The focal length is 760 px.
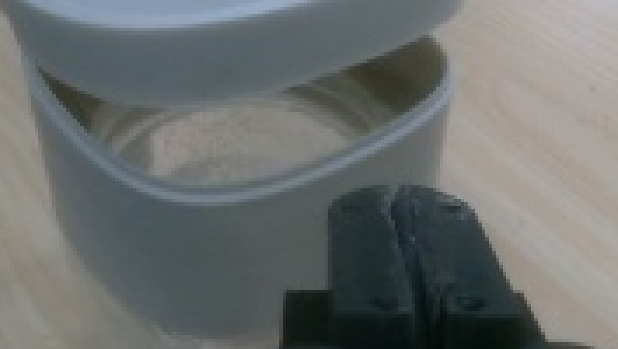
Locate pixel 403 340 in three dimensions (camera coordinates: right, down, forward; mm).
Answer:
(9, 16, 73)

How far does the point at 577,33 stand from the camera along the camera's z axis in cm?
36.9

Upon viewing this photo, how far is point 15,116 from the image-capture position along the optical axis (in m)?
0.299

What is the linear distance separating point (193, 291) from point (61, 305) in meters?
0.123

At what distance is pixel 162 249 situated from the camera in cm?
13.0

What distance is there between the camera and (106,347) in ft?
0.721

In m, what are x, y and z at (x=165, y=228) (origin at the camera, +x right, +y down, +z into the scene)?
(-0.024, 0.009, 0.126)

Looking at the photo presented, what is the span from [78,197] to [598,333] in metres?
0.164

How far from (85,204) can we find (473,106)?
211 millimetres

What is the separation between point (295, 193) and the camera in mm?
120

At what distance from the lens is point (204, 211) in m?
0.122

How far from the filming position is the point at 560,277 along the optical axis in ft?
0.810

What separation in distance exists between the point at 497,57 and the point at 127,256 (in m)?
0.251

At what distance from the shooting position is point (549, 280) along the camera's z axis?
24.6cm

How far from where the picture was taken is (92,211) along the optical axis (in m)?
0.139

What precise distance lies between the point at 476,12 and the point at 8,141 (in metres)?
0.226

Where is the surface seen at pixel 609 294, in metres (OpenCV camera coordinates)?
(0.097, 0.039, 0.243)
